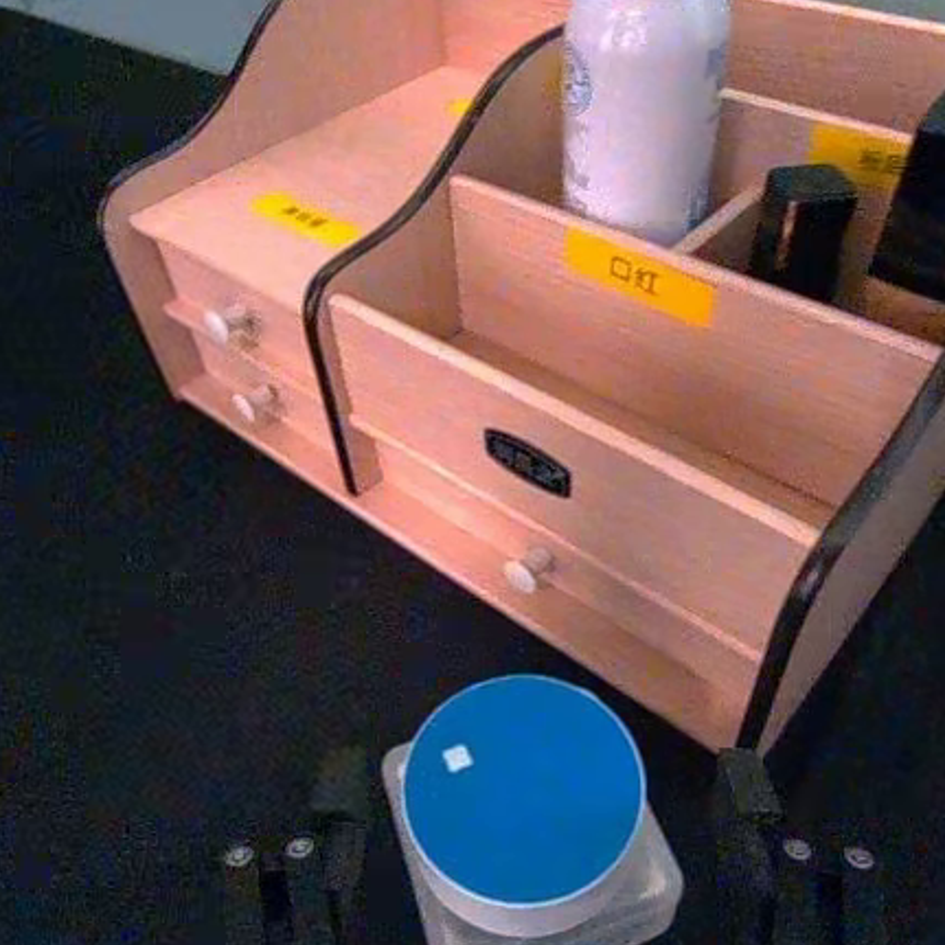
From where this photo was taken, how far away is the blue lid? approx. 19.0 cm
What's the 3D distance the white plastic facial cleanser bottle @ (645, 36) to the blue lid @ (522, 775)? approx. 18.3 cm
Quick check: width of the blue lid? approx. 5.1 cm
How far into the scene is the white plastic facial cleanser bottle, counting from the camera? approx. 21.8 cm
